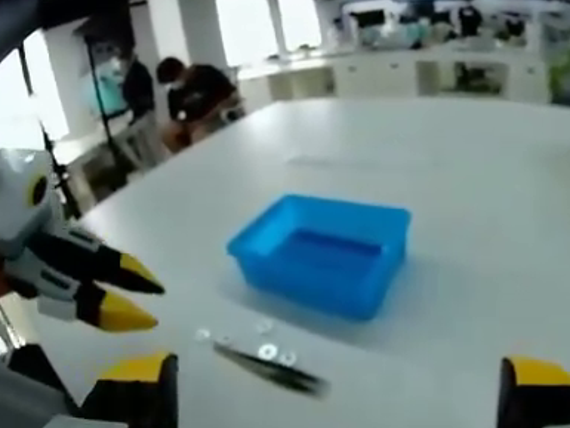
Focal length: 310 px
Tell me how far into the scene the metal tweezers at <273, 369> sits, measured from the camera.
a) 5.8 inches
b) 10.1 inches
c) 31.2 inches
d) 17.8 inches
b)
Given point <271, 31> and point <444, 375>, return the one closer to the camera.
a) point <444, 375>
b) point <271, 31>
a)
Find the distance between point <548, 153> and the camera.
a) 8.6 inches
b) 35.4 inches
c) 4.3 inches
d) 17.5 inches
d)
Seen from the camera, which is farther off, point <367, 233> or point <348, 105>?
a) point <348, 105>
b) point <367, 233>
a)
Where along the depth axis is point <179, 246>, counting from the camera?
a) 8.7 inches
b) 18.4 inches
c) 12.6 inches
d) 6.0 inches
b)
